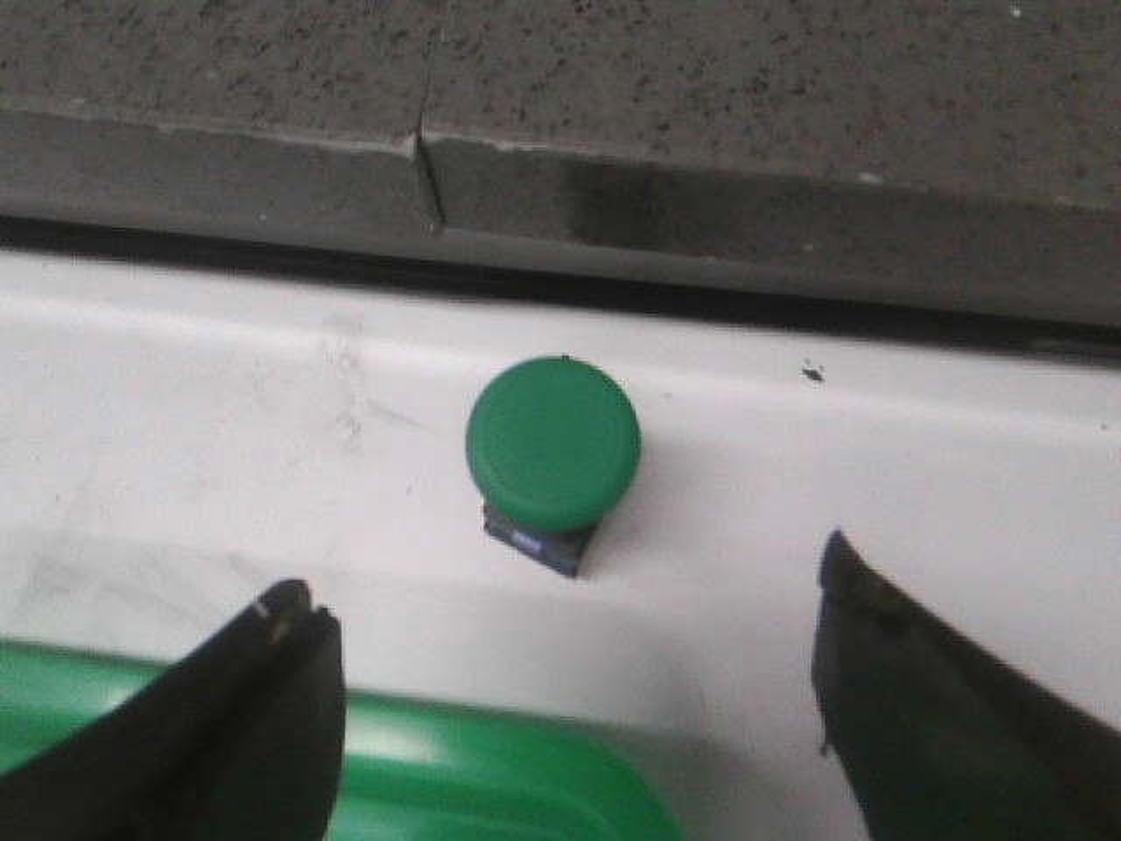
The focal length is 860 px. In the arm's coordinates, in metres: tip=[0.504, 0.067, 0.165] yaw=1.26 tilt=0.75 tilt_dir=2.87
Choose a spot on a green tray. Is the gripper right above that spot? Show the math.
Green tray: at (433, 771)
Going straight down, the gripper lands at: (594, 694)
Gap right in the picture ≈ -0.037 m
Gap up in the picture ≈ -0.018 m
Picture right, in the arm's axes = (cos(yaw), sin(yaw)) = (cos(1.26), sin(1.26)) = (0.306, 0.952)
Picture up, in the arm's axes = (-sin(yaw), cos(yaw)) = (-0.952, 0.306)
Move = gap right × picture right + gap up × picture up = -0.037 × (0.306, 0.952) + (-0.018) × (-0.952, 0.306) = (0.006, -0.041) m
New position = tip + move = (0.504, 0.067) + (0.006, -0.041) = (0.510, 0.026) m
Distance to move = √(0.006² + (-0.041)²) = 0.041 m
Lined up (within 0.02 m)? 0.041 ≥ 0.02, so no
